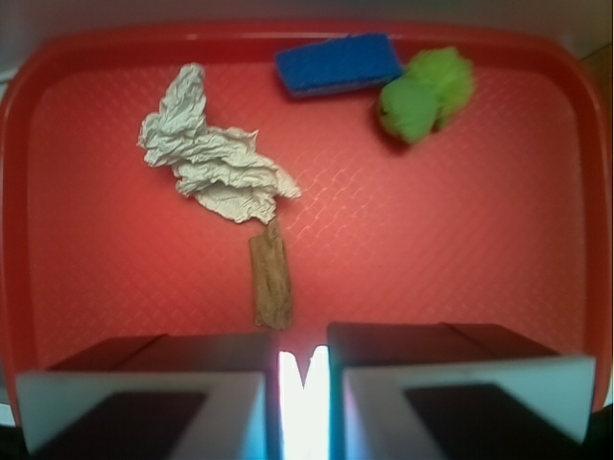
Question: What is the depth value of the spot at pixel 486,302? Tell me briefly.
Answer: About 20.1 cm from the camera.

Question: Distance of the spot at pixel 110,270 from the lens? Tell me briefly.
Answer: The camera is 19.3 cm from the spot at pixel 110,270.

Question: In this picture, how far from the camera is the spot at pixel 455,202? Tell me briefly.
Answer: The spot at pixel 455,202 sits about 19.9 cm away.

Question: how about the spot at pixel 109,218, is it farther than 40 cm from the camera
Answer yes or no.
Answer: No.

Question: The spot at pixel 354,125 is how far from the camera? Tell me briefly.
Answer: Roughly 19.5 cm from the viewpoint.

Question: Between the spot at pixel 231,194 and the spot at pixel 354,125, how far is it? Tell me briefly.
Answer: I get 8.7 cm.

Question: Please tell me the depth of the spot at pixel 231,194 as seen from the camera. Tell me briefly.
Answer: 18.9 cm, roughly.

Question: Distance of the spot at pixel 119,318 from the lens? Tell me briefly.
Answer: Around 19.3 cm.

